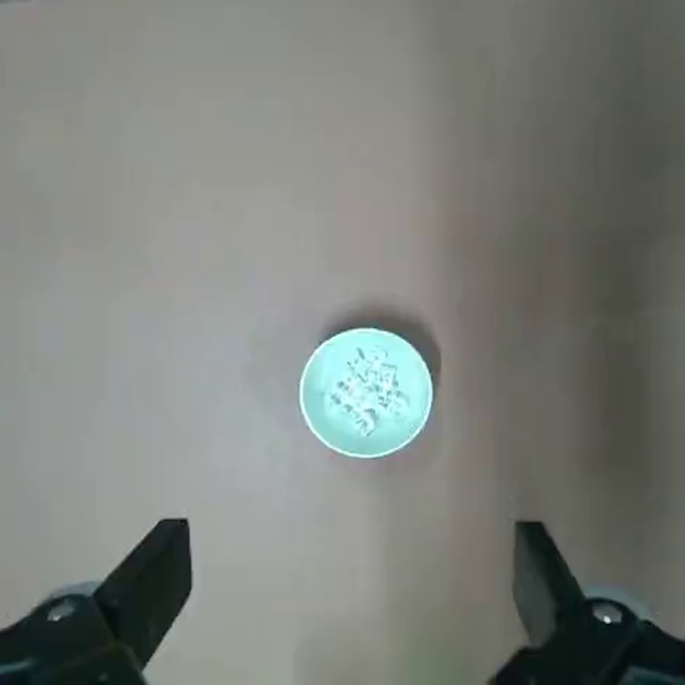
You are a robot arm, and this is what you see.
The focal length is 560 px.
the pale green bowl at (333, 424) L/R of the gripper	left
the pale green bowl at (333, 424) forward distance from tips along the tool axis	0.430m
